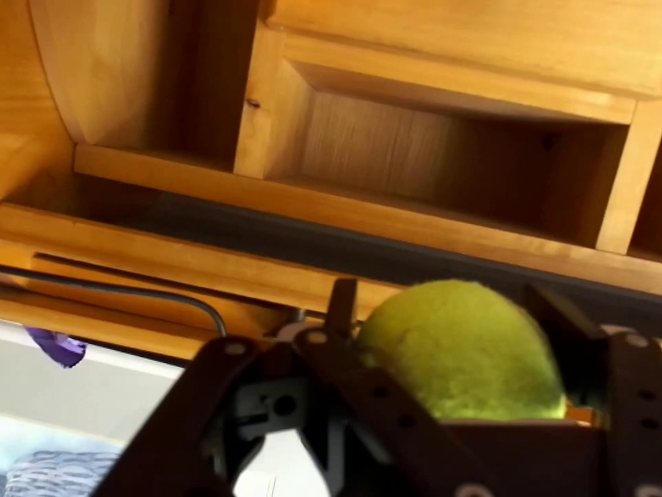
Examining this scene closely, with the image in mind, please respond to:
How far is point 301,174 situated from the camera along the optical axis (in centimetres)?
40.8

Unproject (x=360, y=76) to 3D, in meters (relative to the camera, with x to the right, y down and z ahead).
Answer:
(0.017, -0.100, 0.294)

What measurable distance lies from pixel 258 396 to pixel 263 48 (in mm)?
221

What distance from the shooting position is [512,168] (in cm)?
41.3

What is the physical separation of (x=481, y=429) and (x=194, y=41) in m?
0.401

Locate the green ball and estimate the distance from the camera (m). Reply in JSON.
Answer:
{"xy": [459, 355], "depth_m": 0.125}

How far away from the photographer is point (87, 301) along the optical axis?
0.940 ft

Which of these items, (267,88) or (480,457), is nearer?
(480,457)

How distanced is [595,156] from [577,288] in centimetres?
8.4

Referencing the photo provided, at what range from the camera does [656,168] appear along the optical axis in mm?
365

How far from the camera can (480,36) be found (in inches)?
9.90

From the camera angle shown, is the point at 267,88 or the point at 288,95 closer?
the point at 267,88

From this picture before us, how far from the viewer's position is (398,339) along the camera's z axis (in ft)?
0.433

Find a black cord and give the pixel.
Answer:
[72, 281]

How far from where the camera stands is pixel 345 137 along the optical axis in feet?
1.389

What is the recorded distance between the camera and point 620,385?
0.312 feet

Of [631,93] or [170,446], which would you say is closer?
[170,446]

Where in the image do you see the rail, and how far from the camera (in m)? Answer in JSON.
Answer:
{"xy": [369, 210], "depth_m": 0.291}

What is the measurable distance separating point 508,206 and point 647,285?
0.153 meters

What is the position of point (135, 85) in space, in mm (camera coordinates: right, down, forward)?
(-130, -108, 341)

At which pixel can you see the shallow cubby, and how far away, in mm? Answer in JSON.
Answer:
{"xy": [383, 138], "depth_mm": 421}
